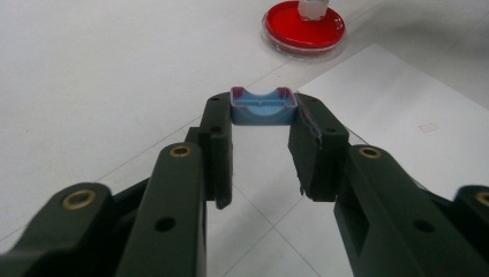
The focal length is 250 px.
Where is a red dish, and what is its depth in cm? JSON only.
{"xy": [305, 29], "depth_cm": 23.0}
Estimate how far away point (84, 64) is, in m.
0.209
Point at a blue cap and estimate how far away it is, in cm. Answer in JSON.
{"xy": [263, 107], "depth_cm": 10.8}
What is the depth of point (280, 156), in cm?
16.6
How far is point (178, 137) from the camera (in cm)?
17.2
